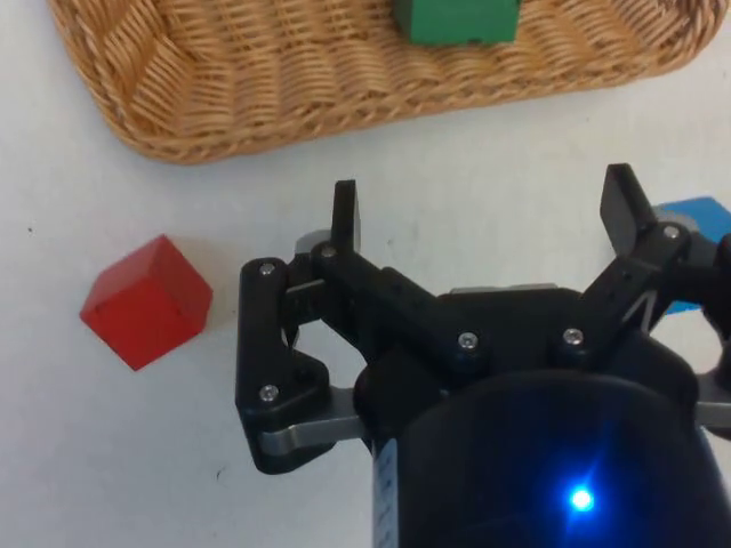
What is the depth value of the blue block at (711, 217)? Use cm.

41 cm

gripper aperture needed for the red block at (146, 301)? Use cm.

7 cm

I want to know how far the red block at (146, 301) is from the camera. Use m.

0.39 m

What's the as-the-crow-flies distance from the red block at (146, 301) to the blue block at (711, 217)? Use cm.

33 cm

